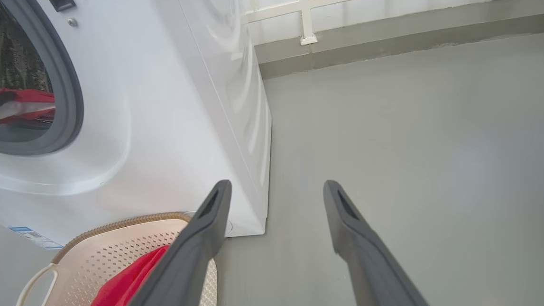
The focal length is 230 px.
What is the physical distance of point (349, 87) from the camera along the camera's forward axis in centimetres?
88.8

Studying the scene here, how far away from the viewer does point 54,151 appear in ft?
1.180

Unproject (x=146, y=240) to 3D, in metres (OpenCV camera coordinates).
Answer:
(-0.258, 0.179, 0.460)

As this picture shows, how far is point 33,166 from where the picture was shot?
0.380m

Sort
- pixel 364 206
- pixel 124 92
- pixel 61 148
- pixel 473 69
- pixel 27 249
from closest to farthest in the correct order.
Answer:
1. pixel 124 92
2. pixel 61 148
3. pixel 364 206
4. pixel 27 249
5. pixel 473 69

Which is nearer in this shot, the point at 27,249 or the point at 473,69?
the point at 27,249

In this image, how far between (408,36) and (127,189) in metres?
1.087

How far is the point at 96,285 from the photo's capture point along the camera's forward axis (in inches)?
17.80

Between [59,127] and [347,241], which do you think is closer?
[347,241]

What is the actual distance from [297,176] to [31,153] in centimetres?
53.2

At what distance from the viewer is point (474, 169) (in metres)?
0.522

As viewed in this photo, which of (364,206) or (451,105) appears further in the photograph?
(451,105)

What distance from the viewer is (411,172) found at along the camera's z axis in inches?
21.80

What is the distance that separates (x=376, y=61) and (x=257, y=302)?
0.976 meters

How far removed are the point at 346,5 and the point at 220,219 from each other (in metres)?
1.302

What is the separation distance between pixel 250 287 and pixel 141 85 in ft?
1.291

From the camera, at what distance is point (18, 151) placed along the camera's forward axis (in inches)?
14.30

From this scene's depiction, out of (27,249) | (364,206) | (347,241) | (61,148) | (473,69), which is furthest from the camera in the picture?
(473,69)

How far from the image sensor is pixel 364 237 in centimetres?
7.6

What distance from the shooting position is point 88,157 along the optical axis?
1.182 feet

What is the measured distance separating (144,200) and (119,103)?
19.4cm

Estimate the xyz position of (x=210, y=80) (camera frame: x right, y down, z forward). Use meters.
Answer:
(-0.082, -0.095, 0.316)

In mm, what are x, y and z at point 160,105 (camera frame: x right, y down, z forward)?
(-131, -55, 274)
